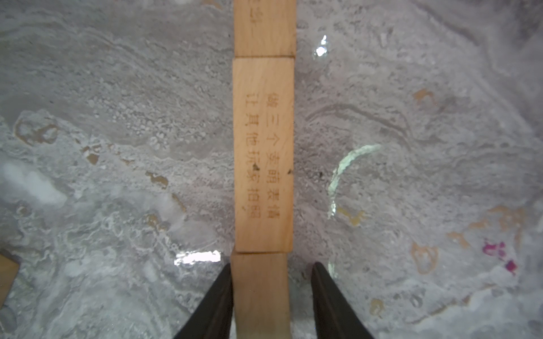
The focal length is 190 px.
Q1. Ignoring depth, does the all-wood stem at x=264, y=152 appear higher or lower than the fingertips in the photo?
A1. higher

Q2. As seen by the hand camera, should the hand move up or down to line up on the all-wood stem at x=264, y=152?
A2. up

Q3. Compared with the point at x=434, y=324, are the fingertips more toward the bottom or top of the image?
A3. top

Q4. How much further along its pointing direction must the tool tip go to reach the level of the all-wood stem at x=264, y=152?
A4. ~0.010 meters

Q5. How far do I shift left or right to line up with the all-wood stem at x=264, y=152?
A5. left 0.003 meters

